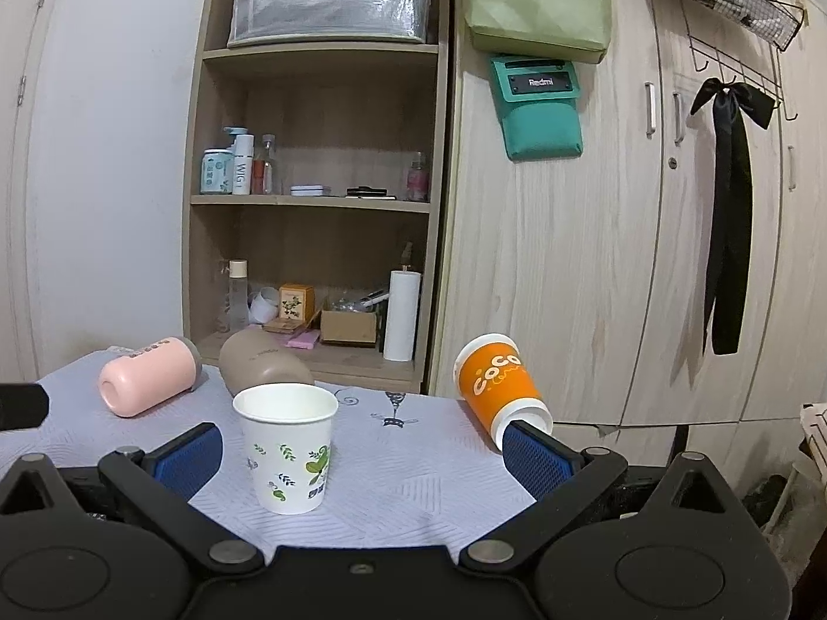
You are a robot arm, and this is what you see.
If two balls were rolled at equal speed straight from the camera, one to the orange paper cup located at (494, 382) and one to the white floral paper cup located at (292, 483), which object would be hit later, the white floral paper cup located at (292, 483) or the orange paper cup located at (494, 382)?
A: the orange paper cup
B: the white floral paper cup
Answer:
A: the orange paper cup
If we keep only the pixel columns to the right of the white floral paper cup located at (292, 483)'s center, is the orange paper cup located at (494, 382)'s center kept?
A: no
B: yes
Answer:
B: yes
If the arm swaps the places of the orange paper cup located at (494, 382) and the white floral paper cup located at (292, 483), which way does the white floral paper cup located at (292, 483) travel in the image, left or right?
A: right
B: left
Answer:
A: right
Would turning the camera right reduce the error in centring the pink bottle located at (139, 380)?
A: no
B: yes
Answer:
A: no
Cutting a taut straight cable from the camera to each object, which object, the white floral paper cup located at (292, 483) or the orange paper cup located at (494, 382), gets the shorter cable?
A: the orange paper cup
B: the white floral paper cup
Answer:
B: the white floral paper cup
